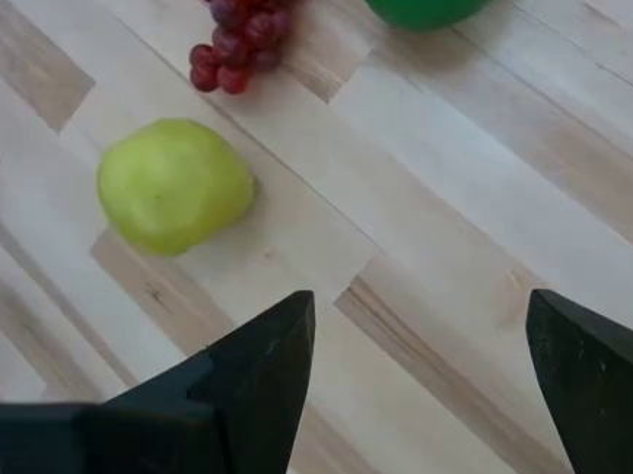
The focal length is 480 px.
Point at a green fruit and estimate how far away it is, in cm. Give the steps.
Position in the image: (174, 175)
Endpoints: (110, 221), (232, 149)
Span in pixels = sqrt((232 - 110)^2 + (221 - 149)^2) = 142 px
Physical span: about 7.3 cm
Depth = focal length * physical span / span in pixels = 480 * 7.3 / 142 = 24.7 cm
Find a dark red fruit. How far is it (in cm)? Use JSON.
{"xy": [229, 10], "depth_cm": 25.2}
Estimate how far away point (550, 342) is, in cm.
9.3
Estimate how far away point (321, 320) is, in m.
0.28
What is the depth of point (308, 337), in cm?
9.7
